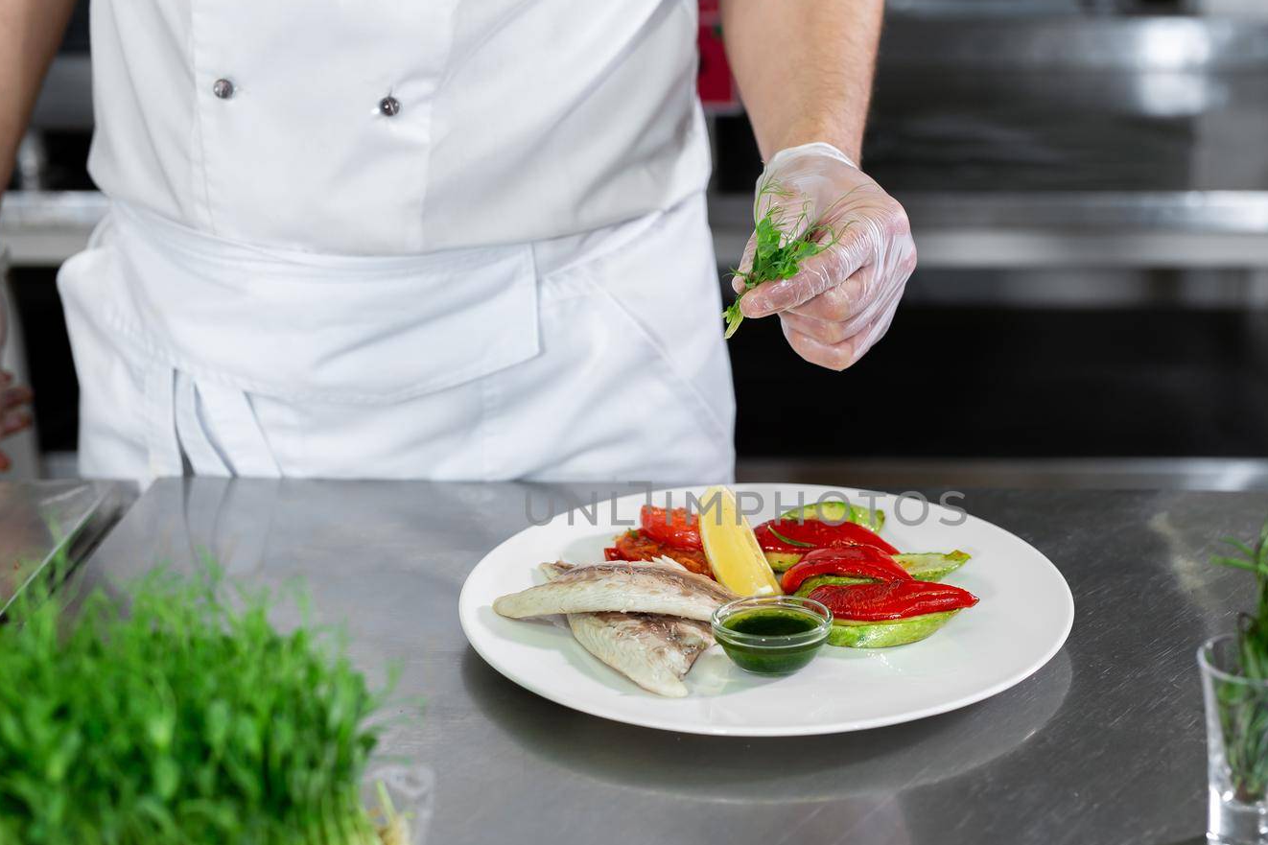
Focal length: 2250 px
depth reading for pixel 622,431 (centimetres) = 148.3
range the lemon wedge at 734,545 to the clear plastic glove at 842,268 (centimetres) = 16.2
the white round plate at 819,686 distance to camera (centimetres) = 112.3
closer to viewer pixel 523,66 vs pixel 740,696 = pixel 740,696
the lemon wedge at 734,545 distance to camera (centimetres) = 122.7
